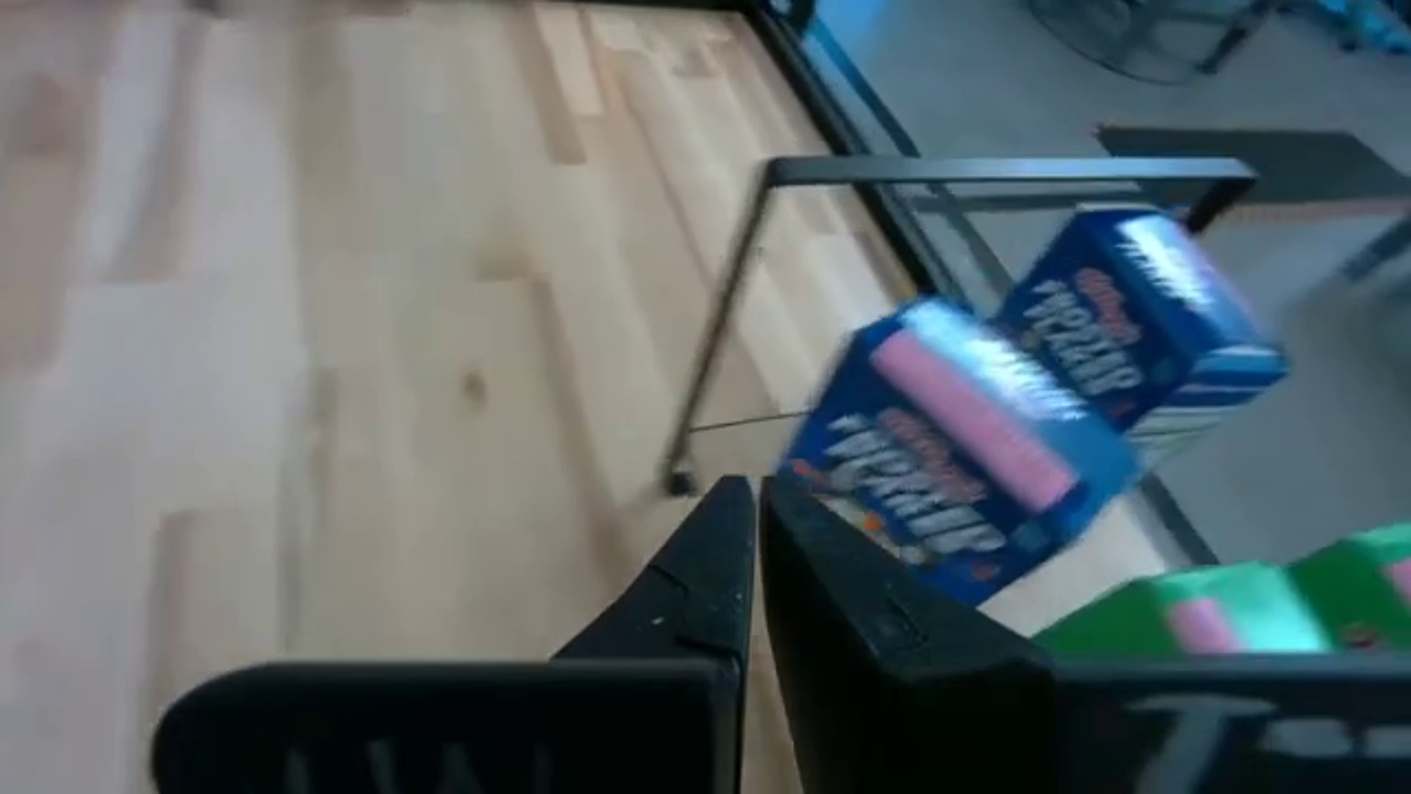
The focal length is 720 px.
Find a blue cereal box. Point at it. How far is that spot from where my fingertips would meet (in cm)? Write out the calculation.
Where the fingertips would meet: pixel (768, 520), depth ≈ 10.9 cm
Blue cereal box: pixel (953, 451), depth ≈ 18.0 cm
Ahead = object depth − fingertip depth = 18.0 − 10.9 = 7.1 cm
Right of the fingertips ≈ 5.3 cm
Down from the fingertips ≈ -0.5 cm
Straight-line distance = √(ahead² + right² + down²) = √(7.1² + 5.3² + (-0.5)²) = 8.9 cm
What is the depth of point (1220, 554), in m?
1.52
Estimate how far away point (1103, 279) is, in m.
0.24
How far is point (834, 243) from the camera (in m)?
0.47
